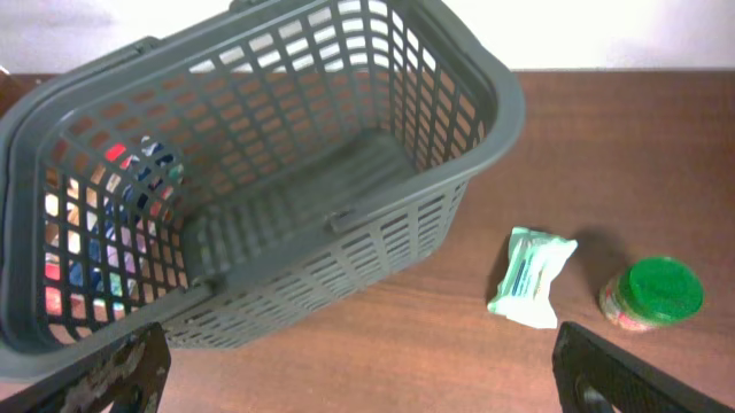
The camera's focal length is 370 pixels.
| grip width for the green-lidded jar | 7.0 cm. |
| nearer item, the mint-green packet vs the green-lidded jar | The green-lidded jar. |
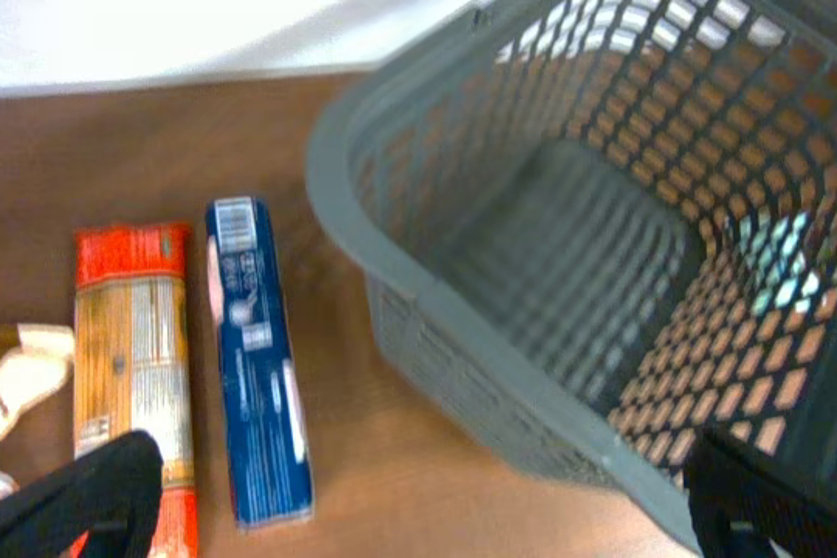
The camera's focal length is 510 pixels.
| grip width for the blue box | 5.4 cm. |
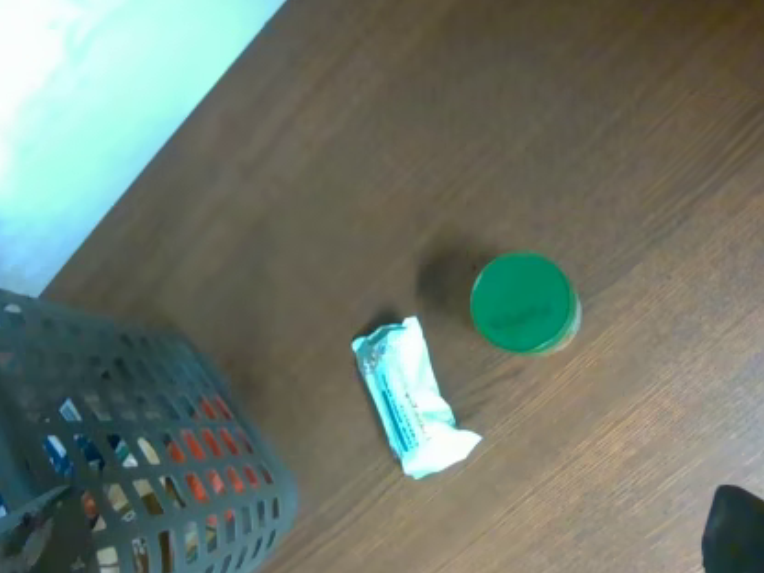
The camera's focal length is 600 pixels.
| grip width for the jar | 7.0 cm. |
